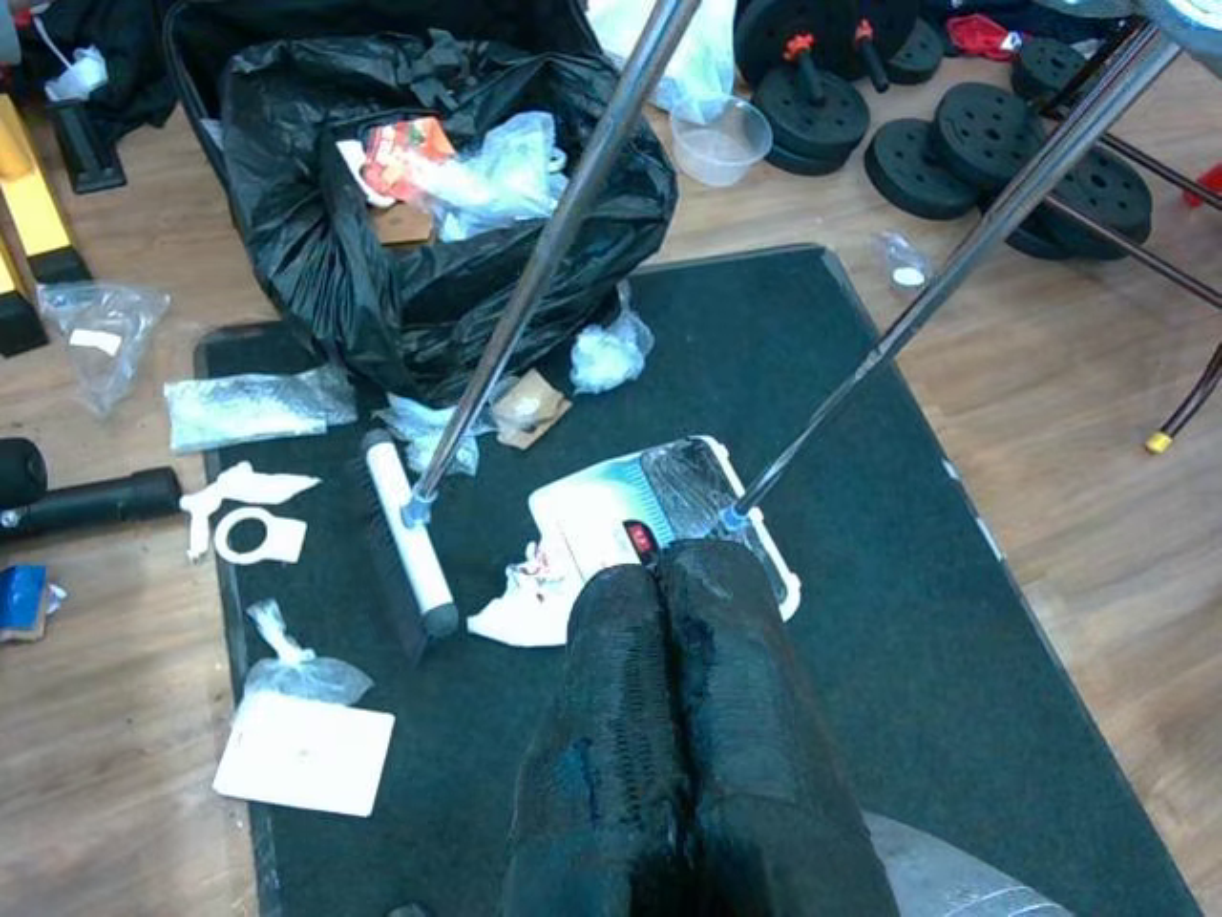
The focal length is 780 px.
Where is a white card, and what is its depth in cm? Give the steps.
Position in the image: (294, 753)
Opposite edges: (229, 741), (383, 767)
Size in pixels = √((383 - 229)² + (767 - 741)²) = 156 px
Real size ≈ 14.5 cm
Depth = focal length · real size / size in pixels = 780 · 14.5 / 156 = 72.5 cm
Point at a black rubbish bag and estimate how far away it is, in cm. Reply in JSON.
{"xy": [405, 316], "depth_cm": 81.1}
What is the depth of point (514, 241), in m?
0.840
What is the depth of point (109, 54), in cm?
96.6
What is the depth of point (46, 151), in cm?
96.7
